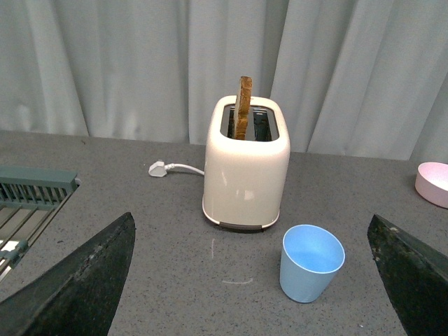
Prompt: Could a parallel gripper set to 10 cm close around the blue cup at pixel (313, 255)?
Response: Yes

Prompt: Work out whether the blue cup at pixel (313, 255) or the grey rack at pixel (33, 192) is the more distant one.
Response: The grey rack

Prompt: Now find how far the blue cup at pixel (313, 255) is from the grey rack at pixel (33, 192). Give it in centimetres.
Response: About 56.4 cm

